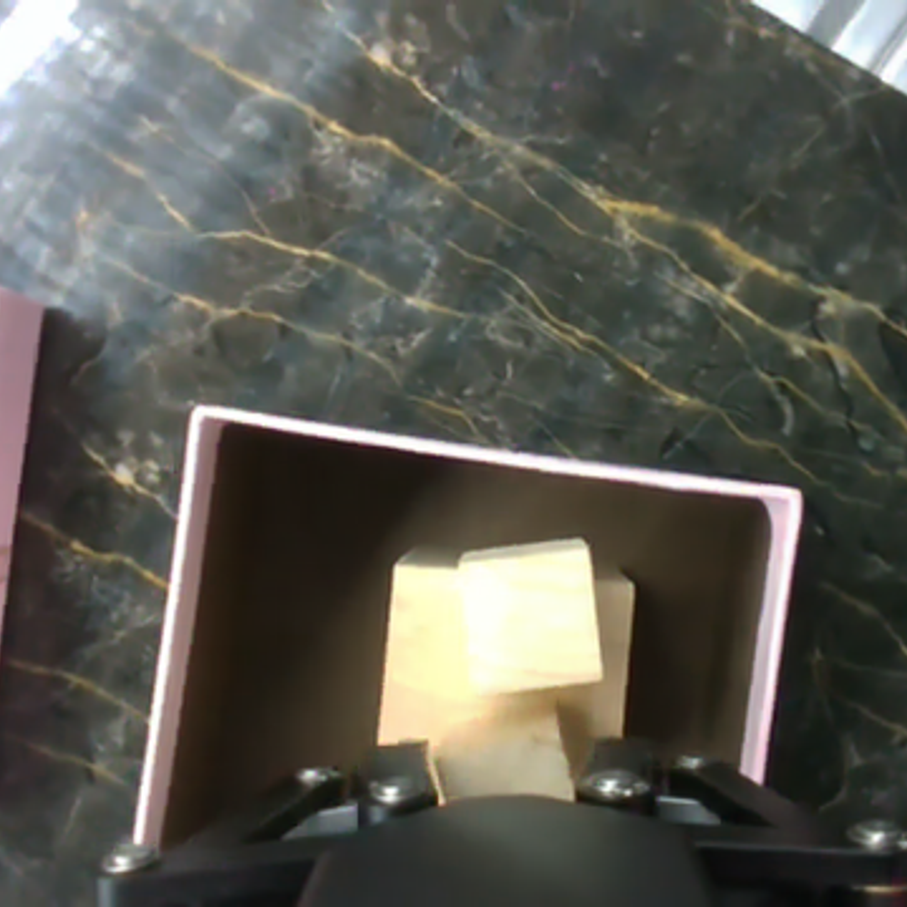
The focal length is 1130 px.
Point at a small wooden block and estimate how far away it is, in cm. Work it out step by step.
Pixel: (527, 583)
Opposite edges: (522, 545), (538, 687)
Apparent size = √((538 - 522)² + (687 - 545)²) = 143 px
True size ≈ 3.2 cm
Distance from the camera = focal length · true size / apparent size = 1130 · 3.2 / 143 = 25.3 cm
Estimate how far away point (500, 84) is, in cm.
34.1
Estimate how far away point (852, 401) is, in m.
0.341
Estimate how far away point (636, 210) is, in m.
0.341
